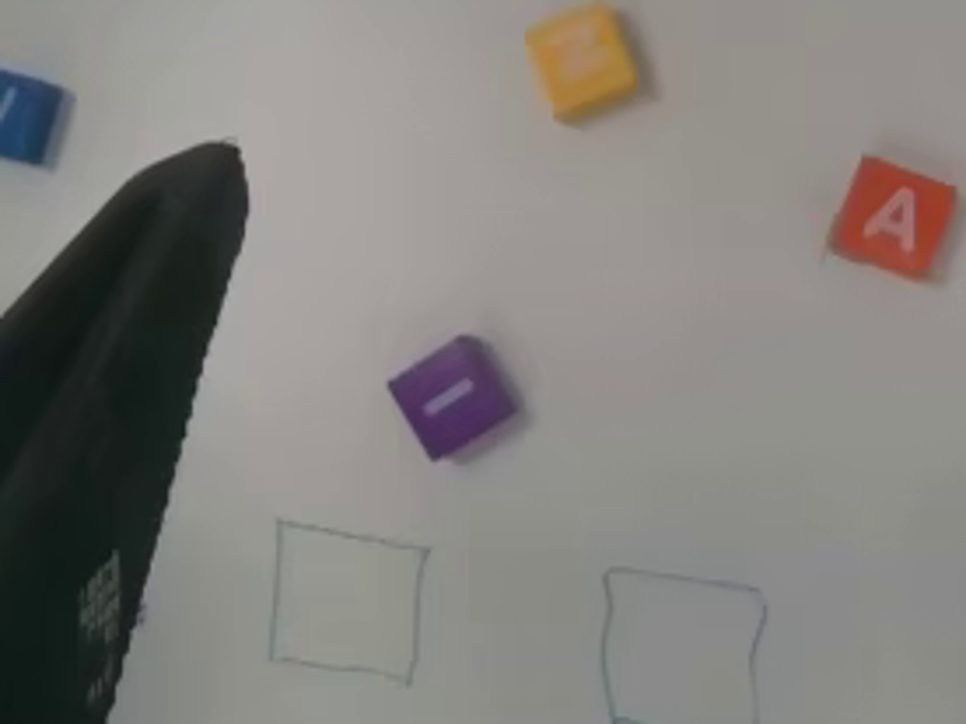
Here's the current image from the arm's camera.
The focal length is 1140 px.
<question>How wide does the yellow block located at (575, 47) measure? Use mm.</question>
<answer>29 mm</answer>
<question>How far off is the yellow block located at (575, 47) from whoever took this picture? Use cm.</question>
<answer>36.3 cm</answer>
